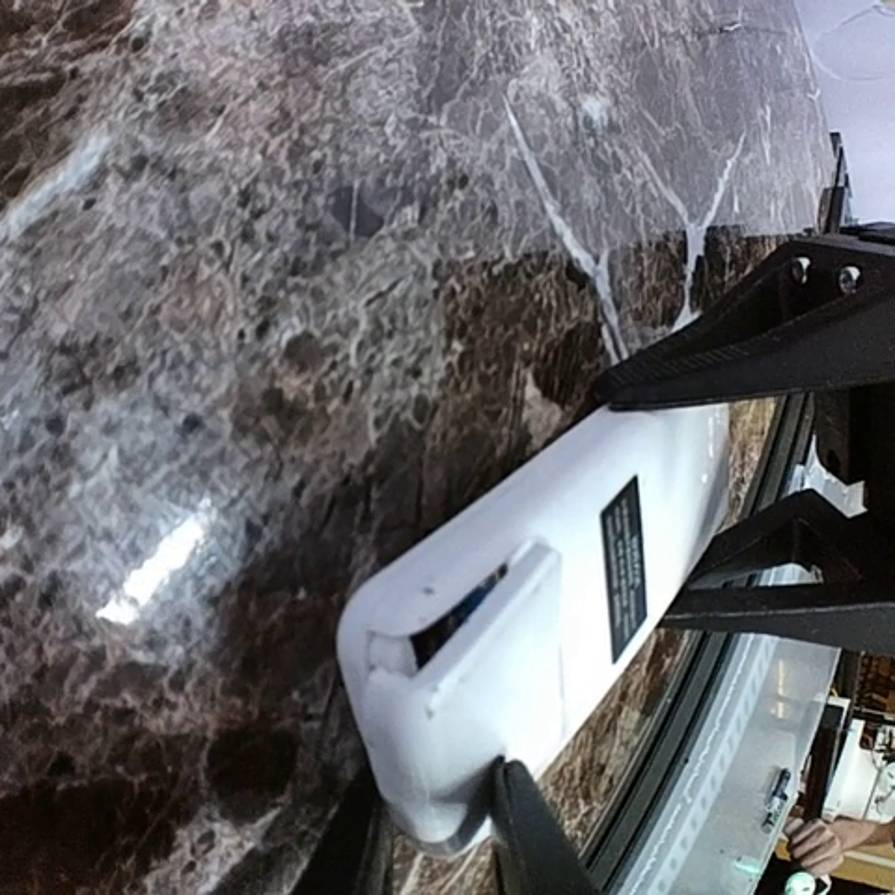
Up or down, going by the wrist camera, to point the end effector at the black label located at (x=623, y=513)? up
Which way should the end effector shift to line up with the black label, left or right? right
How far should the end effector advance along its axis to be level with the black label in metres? 0.041 metres
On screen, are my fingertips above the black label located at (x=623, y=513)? no
